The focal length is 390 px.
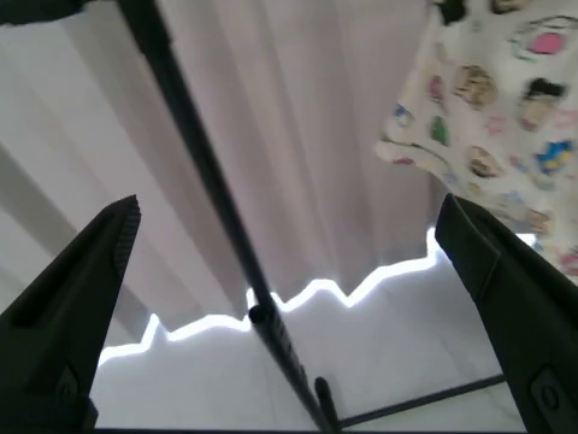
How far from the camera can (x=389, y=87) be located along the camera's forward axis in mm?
856

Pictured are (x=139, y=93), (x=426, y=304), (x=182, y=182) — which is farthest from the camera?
(x=426, y=304)

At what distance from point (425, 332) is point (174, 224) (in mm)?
761

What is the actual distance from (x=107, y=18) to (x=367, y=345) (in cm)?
101.7

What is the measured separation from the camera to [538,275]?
0.570ft

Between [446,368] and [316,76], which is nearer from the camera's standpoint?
[316,76]

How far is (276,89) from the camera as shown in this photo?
80.6 cm

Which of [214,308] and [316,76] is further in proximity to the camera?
[214,308]

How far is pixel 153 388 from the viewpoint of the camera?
1152 mm

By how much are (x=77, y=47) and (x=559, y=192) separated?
762mm

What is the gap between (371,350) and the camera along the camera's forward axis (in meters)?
1.125

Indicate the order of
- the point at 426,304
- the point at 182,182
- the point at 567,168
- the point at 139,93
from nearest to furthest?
the point at 567,168 → the point at 139,93 → the point at 182,182 → the point at 426,304

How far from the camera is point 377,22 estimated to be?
75.6 centimetres

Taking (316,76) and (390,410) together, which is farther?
(390,410)

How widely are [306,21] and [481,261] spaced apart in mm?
655

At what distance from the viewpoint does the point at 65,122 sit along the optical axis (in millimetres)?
725

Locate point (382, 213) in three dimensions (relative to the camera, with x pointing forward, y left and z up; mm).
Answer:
(1118, -258, 7)

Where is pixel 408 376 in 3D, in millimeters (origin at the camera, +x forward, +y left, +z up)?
(1066, -318, -430)

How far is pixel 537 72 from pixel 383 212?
2.221 feet

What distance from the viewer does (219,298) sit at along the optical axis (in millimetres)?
1181

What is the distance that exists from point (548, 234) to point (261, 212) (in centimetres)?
64.3

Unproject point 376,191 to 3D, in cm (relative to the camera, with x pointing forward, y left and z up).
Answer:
(105.9, -22.8, 6.7)

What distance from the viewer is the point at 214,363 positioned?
3.848 ft
